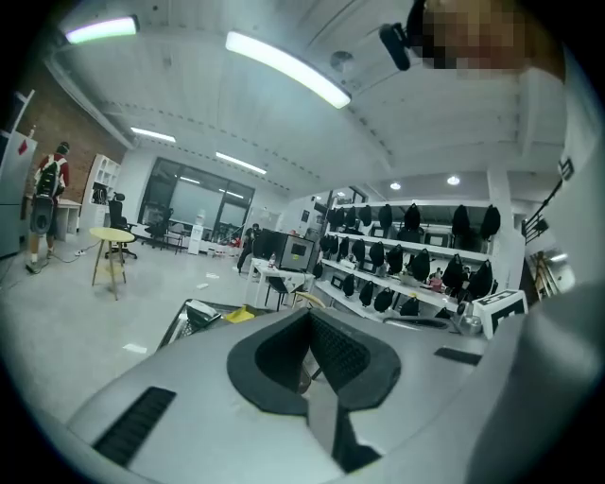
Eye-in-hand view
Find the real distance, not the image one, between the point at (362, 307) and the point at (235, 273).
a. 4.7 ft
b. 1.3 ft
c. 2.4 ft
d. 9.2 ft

d. 9.2 ft

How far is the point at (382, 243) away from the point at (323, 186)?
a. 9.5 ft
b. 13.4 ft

a. 9.5 ft

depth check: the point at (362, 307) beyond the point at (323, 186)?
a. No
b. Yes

a. No

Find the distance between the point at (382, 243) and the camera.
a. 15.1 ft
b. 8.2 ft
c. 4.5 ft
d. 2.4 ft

c. 4.5 ft

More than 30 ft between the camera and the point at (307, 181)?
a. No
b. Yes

a. No

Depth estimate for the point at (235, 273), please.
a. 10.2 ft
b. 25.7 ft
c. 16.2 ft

a. 10.2 ft

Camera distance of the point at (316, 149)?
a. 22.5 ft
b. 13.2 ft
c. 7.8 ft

c. 7.8 ft

